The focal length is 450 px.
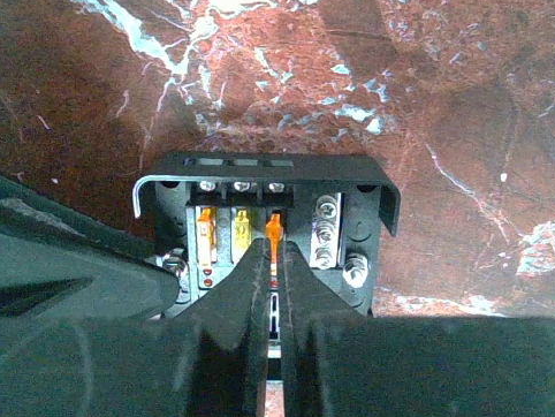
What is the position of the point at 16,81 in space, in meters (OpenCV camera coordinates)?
(-0.096, -0.047, 0.163)

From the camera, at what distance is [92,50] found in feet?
0.523

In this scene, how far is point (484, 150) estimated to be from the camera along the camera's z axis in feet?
0.569

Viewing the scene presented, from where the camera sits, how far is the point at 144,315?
15.5 centimetres

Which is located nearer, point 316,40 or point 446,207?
point 316,40

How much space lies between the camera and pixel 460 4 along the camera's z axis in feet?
0.503

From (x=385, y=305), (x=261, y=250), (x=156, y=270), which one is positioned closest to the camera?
(x=261, y=250)

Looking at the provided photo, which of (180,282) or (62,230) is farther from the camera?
(180,282)

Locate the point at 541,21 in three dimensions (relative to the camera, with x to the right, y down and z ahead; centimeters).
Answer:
(9.3, -6.6, 15.5)

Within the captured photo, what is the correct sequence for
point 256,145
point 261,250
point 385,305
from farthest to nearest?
point 385,305
point 256,145
point 261,250

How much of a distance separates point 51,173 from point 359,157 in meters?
0.121

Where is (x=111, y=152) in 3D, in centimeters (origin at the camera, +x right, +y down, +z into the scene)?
(-6.4, -2.2, 17.4)

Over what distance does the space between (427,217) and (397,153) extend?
0.100 feet

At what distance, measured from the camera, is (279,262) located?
123 mm

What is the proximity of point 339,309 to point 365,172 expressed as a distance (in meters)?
0.077

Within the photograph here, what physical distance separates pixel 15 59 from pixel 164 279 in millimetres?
96

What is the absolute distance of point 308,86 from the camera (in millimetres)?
164

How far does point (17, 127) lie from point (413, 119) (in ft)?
0.493

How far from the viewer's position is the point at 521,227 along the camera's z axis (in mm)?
186

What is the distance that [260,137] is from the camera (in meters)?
0.172

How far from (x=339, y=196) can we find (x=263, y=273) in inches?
2.17

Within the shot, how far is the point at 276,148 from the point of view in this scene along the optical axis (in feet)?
0.568

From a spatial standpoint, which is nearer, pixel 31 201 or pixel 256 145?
pixel 31 201
